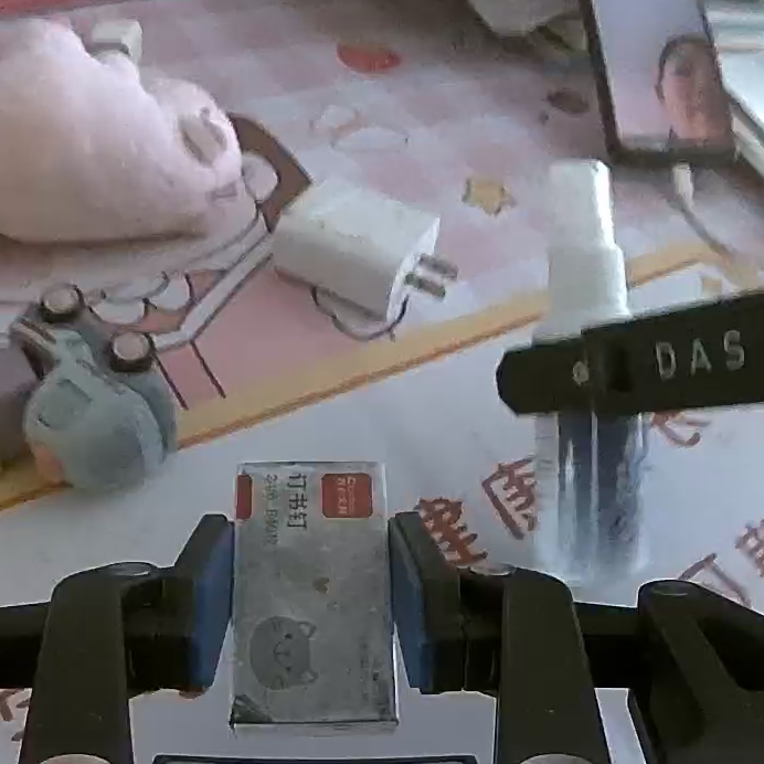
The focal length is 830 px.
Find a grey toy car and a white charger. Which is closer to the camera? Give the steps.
Grey toy car: at (84, 402), depth ≈ 22.1 cm
White charger: at (354, 247), depth ≈ 29.7 cm
Compare the depths: 22.1 < 29.7
Closer: grey toy car
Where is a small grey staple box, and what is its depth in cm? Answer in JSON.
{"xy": [314, 595], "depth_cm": 13.9}
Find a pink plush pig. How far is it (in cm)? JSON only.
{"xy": [84, 148], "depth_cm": 27.7}
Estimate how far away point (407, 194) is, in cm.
36.6
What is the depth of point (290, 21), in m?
0.48
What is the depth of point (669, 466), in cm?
27.2
